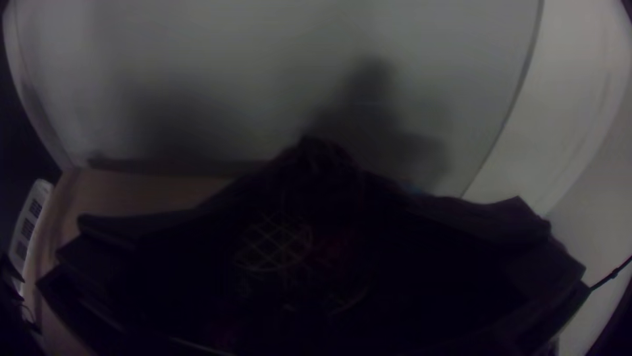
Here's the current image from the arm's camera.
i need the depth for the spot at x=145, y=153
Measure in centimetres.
53.9 cm

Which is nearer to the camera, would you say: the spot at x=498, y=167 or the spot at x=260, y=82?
The spot at x=260, y=82

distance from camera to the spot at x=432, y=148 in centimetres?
50.4 cm

